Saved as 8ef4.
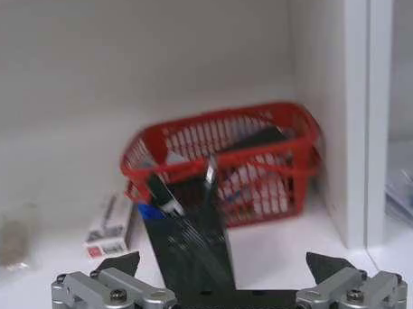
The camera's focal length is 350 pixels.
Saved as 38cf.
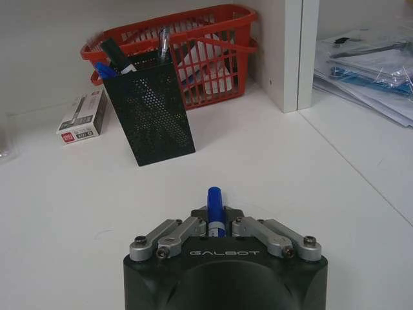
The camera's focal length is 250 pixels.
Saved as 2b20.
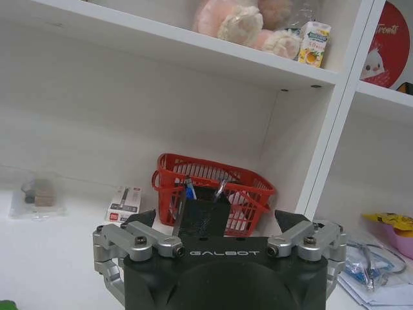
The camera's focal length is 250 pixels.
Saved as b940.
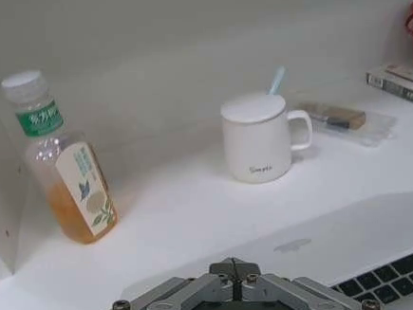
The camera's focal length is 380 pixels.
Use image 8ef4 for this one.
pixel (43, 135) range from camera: 55cm
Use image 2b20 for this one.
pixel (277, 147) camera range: 53cm
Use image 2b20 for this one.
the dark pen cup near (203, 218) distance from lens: 36cm
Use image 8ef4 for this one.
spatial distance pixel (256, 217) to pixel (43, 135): 35cm
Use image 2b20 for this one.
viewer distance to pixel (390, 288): 41cm
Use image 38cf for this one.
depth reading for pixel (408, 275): 15cm
